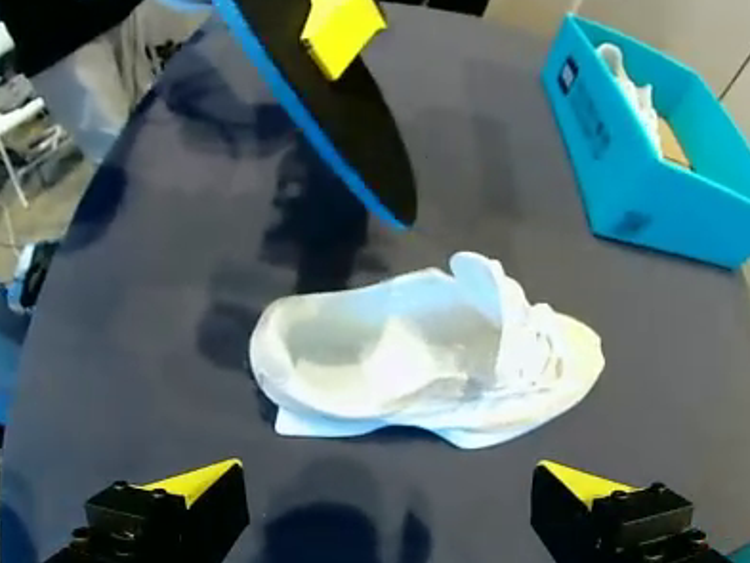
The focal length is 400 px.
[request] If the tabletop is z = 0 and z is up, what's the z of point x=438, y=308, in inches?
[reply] 3.7
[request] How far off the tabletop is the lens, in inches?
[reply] 13.0
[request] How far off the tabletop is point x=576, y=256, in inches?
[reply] 0.0
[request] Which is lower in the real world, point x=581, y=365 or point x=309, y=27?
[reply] point x=581, y=365
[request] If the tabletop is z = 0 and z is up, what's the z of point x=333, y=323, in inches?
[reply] 2.8
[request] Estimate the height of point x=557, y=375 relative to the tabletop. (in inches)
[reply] 2.6
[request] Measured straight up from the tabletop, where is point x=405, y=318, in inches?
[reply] 3.0
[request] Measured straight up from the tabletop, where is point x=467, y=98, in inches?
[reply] 0.0
